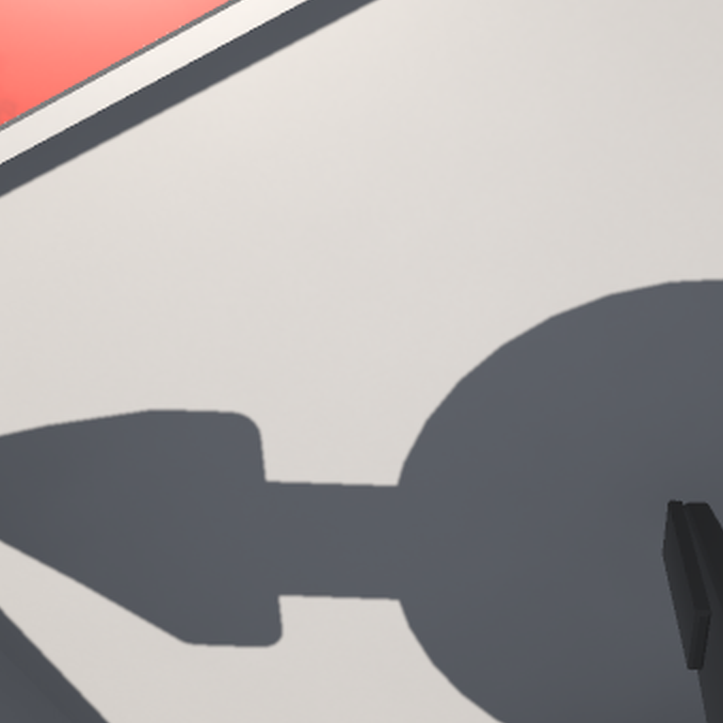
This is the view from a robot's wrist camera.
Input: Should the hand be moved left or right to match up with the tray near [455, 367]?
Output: Right.
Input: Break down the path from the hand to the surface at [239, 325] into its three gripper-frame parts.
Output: 0.004 meters to the left / 0.023 meters up / 0.006 meters forward.
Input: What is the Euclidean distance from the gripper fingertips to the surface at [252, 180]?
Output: 0.041 meters.
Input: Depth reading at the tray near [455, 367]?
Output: 0.111 meters.
